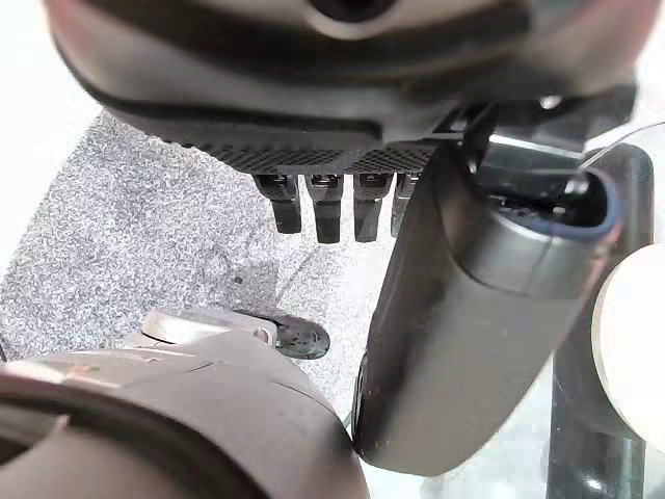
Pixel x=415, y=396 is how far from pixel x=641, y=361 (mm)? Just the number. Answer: 323
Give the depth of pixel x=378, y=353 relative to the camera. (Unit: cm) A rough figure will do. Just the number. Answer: 8
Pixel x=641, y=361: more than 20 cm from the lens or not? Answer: yep
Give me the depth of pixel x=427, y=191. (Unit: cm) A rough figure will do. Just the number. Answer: 6
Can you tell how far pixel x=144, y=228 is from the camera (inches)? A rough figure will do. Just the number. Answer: 21
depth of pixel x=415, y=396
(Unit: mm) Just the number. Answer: 72
